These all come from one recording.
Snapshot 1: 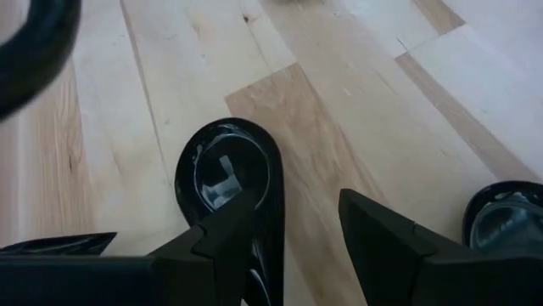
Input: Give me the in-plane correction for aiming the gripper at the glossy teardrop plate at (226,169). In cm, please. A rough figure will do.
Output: 3 cm to the left, then 0 cm up
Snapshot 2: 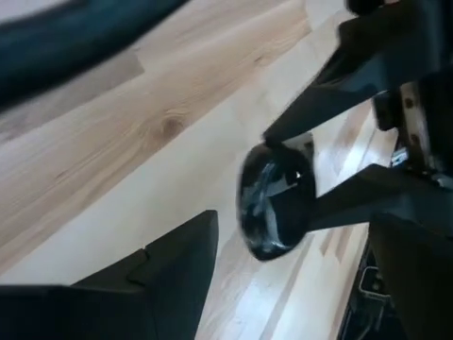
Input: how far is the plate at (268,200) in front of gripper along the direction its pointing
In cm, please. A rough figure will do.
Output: 1 cm
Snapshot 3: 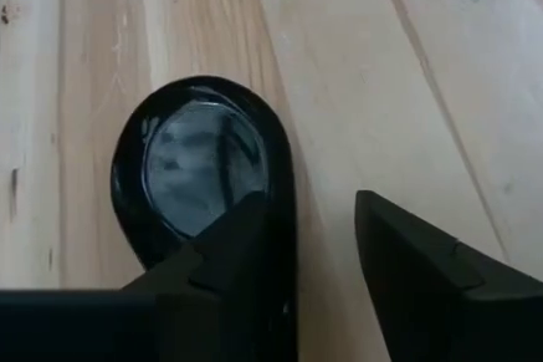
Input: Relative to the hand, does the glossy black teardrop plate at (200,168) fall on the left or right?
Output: left
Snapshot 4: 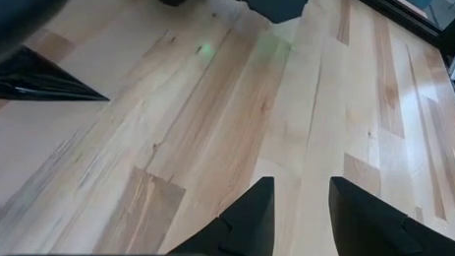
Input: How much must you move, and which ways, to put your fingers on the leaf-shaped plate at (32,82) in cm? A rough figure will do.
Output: 18 cm to the left, then 2 cm up, then 13 cm forward
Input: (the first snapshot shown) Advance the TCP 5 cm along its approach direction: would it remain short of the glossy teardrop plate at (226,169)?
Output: no
